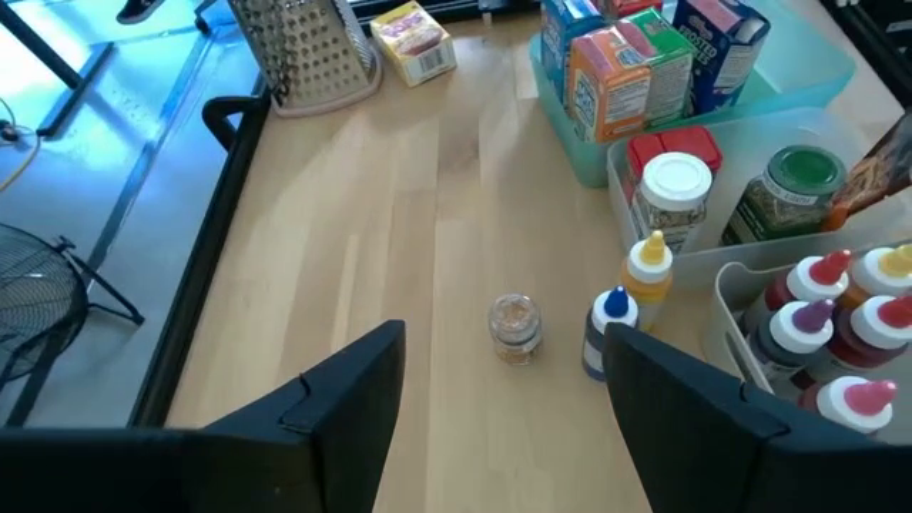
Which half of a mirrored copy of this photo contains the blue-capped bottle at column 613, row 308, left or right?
left
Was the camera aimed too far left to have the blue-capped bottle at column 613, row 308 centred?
yes
